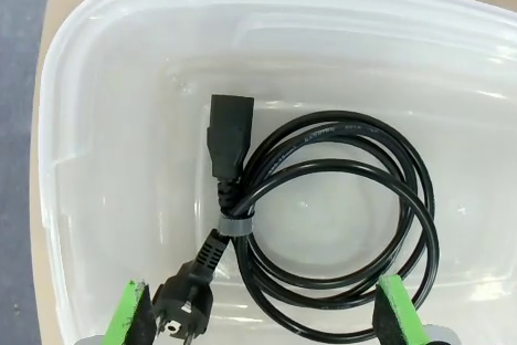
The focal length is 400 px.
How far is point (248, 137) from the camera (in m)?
0.21
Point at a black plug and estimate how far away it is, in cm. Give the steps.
Pixel: (182, 303)
Opposite edges: (165, 282), (211, 294)
Size in pixels = √((211 - 165)² + (294 - 282)²) = 48 px
Actual size ≈ 2.8 cm
Depth = focal length × actual size / size in pixels = 400 × 2.8 / 48 = 23.3 cm
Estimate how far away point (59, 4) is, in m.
0.22
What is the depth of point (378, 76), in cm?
22.2
